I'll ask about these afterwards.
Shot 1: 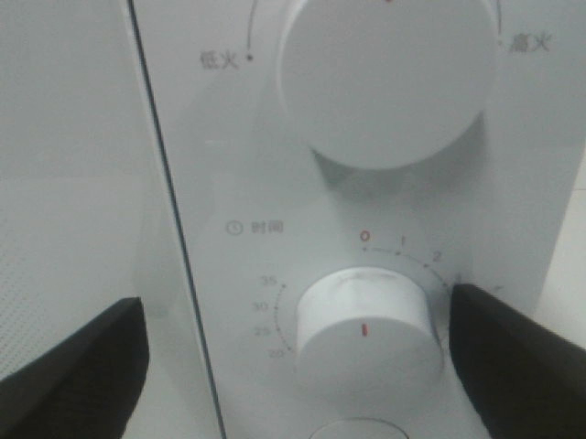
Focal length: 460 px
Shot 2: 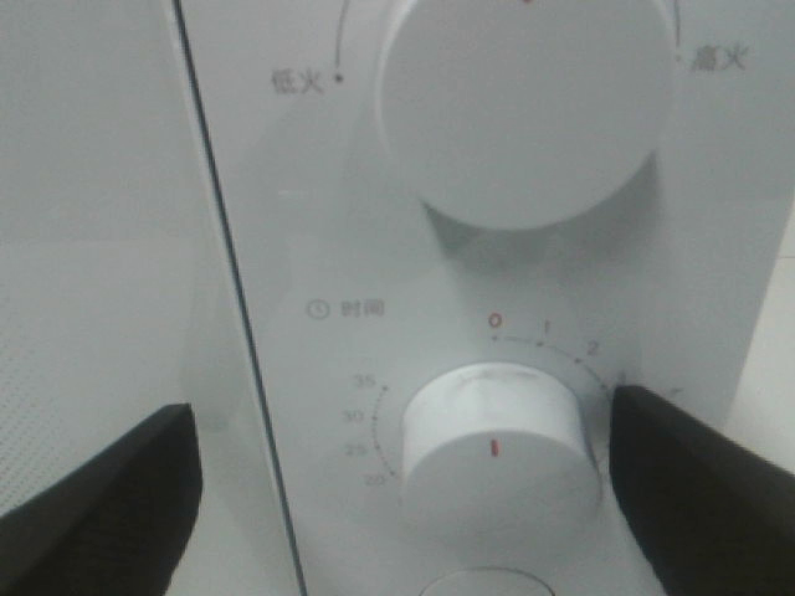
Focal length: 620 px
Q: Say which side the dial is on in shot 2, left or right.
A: right
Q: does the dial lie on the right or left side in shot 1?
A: right
